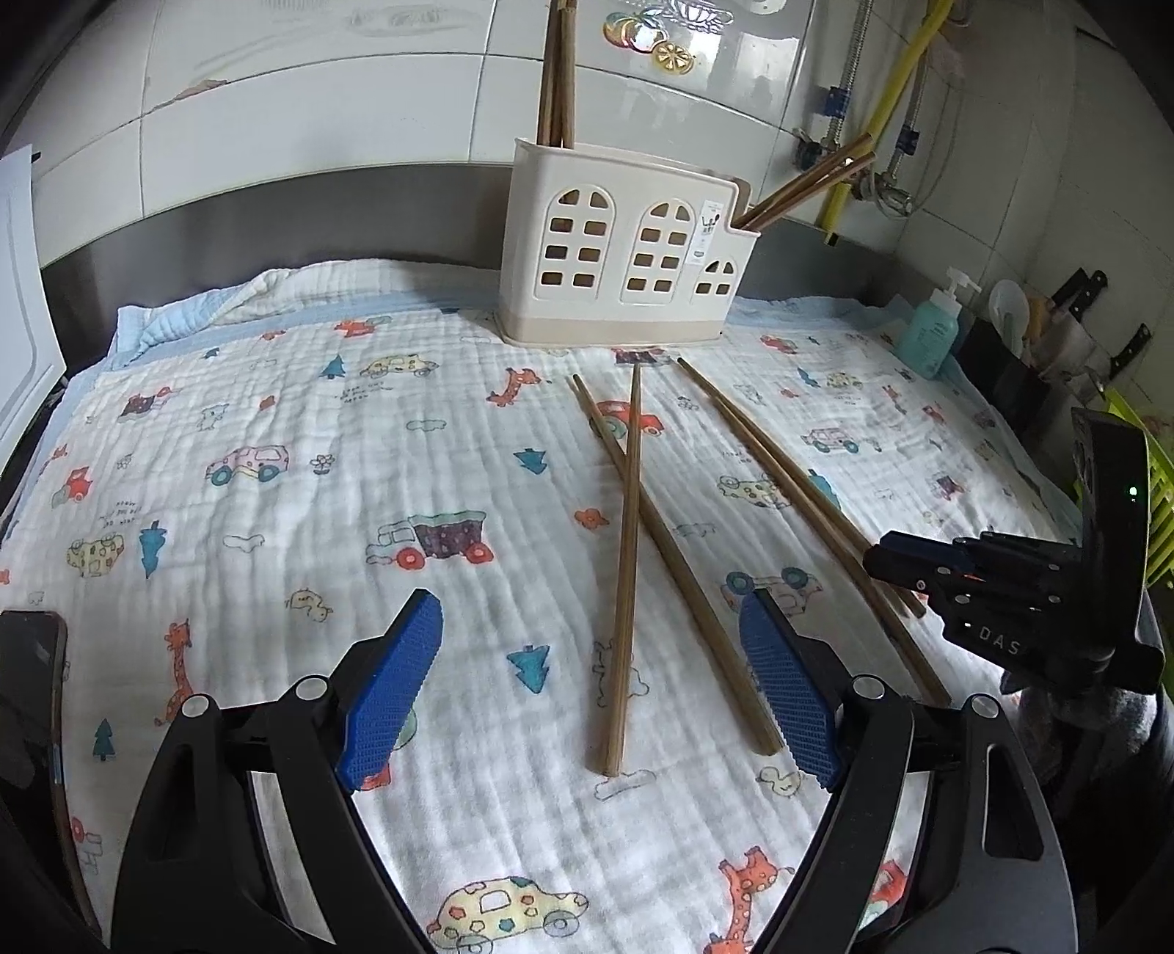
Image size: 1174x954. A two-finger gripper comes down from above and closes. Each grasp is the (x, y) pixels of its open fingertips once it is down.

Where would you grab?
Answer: [[598, 503], [657, 514]]

